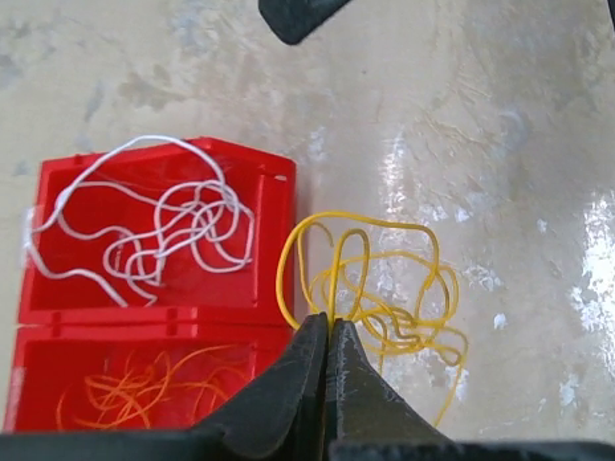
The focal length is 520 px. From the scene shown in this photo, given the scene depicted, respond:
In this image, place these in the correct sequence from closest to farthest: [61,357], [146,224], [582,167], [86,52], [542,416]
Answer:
[542,416], [582,167], [61,357], [146,224], [86,52]

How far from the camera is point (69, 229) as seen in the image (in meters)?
0.399

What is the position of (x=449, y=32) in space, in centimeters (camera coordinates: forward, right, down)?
(39.3, 11.0, -15.3)

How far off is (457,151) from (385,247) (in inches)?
3.44

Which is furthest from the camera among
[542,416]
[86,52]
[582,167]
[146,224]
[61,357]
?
[86,52]

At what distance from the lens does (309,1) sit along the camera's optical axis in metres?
0.119

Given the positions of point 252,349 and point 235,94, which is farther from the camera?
point 235,94

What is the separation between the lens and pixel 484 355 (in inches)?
12.96

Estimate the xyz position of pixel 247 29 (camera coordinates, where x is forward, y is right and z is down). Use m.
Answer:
(0.461, -0.052, -0.175)

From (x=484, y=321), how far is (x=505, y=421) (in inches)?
2.56

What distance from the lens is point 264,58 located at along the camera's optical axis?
44.7 cm

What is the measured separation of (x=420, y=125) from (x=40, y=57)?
0.396m

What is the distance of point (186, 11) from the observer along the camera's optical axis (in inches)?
19.32

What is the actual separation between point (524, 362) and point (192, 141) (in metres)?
0.262

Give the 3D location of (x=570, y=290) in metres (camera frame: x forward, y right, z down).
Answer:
(0.319, 0.171, 0.039)

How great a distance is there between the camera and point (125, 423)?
0.356 metres

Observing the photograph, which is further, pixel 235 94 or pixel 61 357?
pixel 235 94

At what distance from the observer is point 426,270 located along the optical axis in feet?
1.168

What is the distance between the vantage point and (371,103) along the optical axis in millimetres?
402

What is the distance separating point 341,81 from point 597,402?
29.5cm

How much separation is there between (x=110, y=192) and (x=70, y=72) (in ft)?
0.600

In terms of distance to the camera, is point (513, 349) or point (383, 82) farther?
point (383, 82)

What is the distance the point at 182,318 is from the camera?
32.3cm
